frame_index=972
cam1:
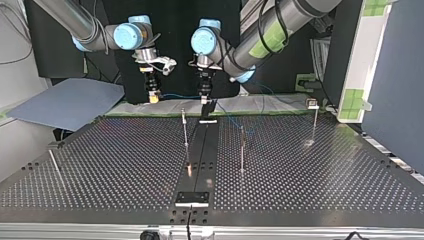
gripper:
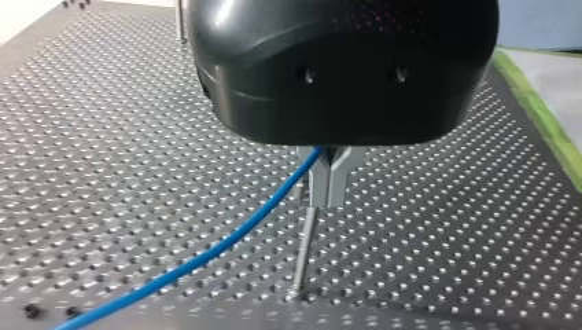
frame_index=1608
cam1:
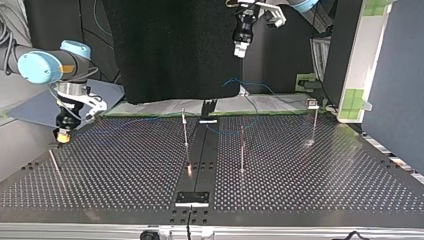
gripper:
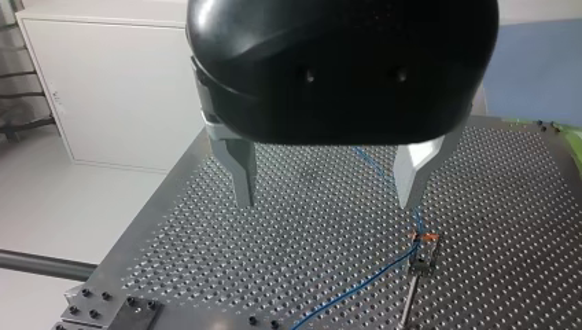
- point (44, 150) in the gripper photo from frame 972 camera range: 45.2 centimeters
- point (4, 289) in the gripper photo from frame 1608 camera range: 148.0 centimeters
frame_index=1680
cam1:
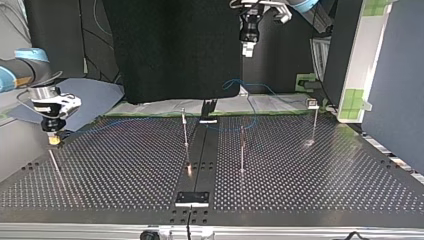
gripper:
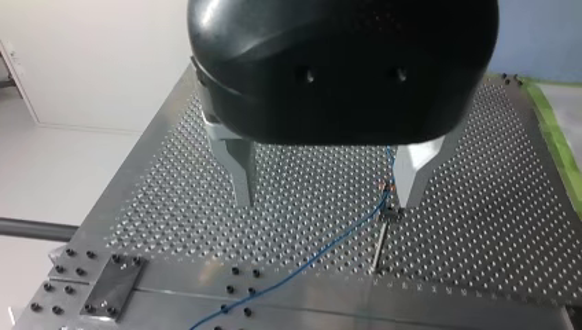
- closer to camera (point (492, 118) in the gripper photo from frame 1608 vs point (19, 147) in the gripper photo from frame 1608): point (492, 118) in the gripper photo from frame 1608
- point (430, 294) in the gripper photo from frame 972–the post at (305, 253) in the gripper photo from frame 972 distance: 12.4 centimeters
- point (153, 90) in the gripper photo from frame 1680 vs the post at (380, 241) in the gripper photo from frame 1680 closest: the post at (380, 241) in the gripper photo from frame 1680
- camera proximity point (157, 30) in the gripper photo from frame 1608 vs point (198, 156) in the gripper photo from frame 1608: point (198, 156) in the gripper photo from frame 1608
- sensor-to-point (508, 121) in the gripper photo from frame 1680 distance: 88.8 centimeters
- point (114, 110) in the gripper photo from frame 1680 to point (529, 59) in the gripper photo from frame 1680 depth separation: 83.5 centimeters
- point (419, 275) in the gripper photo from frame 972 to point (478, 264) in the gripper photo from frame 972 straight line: 6.3 centimeters
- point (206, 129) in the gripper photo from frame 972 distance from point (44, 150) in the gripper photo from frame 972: 17.5 centimeters
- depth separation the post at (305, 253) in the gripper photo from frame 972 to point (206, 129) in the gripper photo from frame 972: 19.9 centimeters
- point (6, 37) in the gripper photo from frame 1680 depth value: 169.6 centimeters
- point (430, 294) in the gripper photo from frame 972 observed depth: 35.7 centimeters
